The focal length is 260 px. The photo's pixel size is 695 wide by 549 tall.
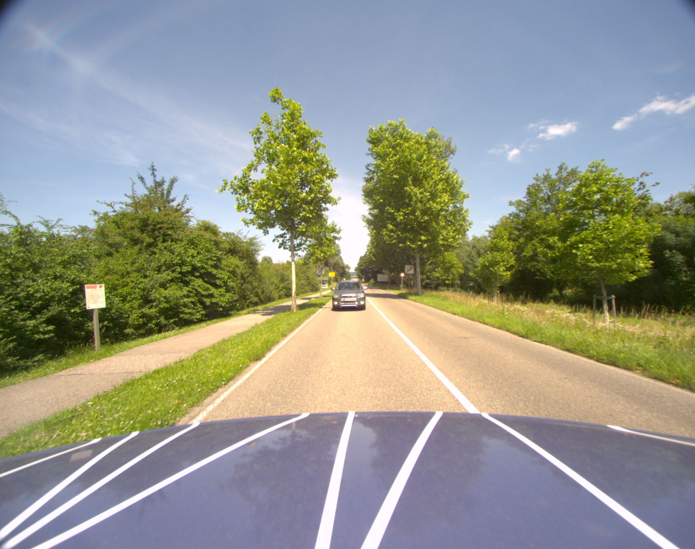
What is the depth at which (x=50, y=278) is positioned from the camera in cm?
663

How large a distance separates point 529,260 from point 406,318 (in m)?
23.9

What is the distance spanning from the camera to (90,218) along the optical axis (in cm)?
1123

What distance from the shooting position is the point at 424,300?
1780 cm

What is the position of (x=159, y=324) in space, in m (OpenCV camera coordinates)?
(-7.21, 1.93, 10.00)

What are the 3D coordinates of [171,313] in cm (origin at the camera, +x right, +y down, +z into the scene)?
(-692, 155, 1027)

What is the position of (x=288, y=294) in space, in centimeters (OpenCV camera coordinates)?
(-648, 221, 2848)

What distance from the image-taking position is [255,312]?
621 inches

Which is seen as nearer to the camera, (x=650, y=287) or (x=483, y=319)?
(x=483, y=319)

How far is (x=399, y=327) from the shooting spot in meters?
9.00

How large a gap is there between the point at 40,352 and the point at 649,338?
14441 mm

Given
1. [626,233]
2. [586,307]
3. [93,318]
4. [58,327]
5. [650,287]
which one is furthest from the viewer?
[586,307]

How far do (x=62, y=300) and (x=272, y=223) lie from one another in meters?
7.98

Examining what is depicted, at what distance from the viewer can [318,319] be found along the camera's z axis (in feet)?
37.7

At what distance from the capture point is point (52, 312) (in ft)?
22.0

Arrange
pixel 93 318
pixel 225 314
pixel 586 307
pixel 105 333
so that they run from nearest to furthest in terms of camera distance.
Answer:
pixel 93 318, pixel 105 333, pixel 225 314, pixel 586 307

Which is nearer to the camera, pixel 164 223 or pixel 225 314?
pixel 164 223

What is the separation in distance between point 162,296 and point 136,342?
5.62 feet

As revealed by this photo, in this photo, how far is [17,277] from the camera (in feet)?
20.3

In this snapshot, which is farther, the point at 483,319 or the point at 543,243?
the point at 543,243

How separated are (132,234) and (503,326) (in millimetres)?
14398

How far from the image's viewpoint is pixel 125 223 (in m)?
11.4

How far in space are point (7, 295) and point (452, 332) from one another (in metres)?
11.2
